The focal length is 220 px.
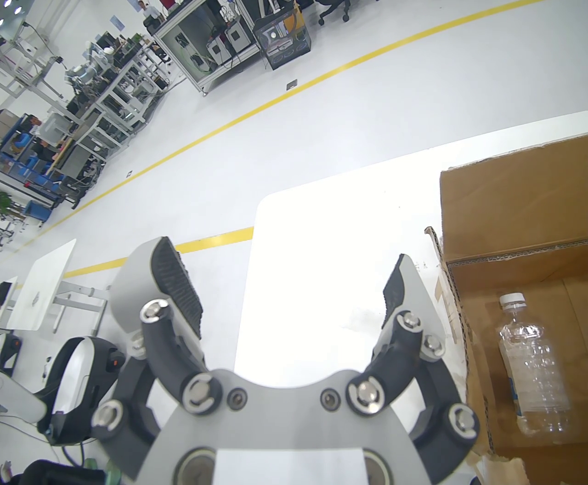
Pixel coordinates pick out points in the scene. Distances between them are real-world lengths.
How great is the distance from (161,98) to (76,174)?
2258 mm

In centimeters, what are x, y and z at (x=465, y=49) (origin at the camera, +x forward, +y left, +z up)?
(131.3, -119.2, 130.5)

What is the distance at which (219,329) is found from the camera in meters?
1.33

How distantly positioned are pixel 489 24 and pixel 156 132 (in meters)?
4.13

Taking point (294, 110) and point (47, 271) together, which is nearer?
point (47, 271)

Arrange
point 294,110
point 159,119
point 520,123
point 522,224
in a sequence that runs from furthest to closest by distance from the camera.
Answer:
point 159,119 > point 294,110 > point 520,123 > point 522,224

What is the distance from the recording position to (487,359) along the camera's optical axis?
309 mm

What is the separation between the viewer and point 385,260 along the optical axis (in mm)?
445

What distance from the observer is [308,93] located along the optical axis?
189.6 cm

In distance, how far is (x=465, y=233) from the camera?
0.23 m

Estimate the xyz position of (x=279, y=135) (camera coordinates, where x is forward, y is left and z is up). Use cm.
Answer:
(183.9, 5.8, 92.0)

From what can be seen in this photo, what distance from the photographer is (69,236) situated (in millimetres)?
3480

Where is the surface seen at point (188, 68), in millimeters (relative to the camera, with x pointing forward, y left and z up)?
(2802, 1315, 2359)

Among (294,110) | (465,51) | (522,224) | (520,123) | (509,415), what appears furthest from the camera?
(294,110)

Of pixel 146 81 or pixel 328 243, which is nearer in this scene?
pixel 328 243

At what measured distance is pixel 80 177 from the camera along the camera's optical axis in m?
4.23

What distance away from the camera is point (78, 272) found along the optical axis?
2678 millimetres

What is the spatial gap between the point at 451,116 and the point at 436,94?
0.23m

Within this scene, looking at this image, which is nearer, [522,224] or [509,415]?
[522,224]

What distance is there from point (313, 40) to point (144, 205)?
2.65 metres

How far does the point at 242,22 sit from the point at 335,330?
11.367 feet

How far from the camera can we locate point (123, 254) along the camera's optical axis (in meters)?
2.29

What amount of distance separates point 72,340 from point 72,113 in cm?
478.8
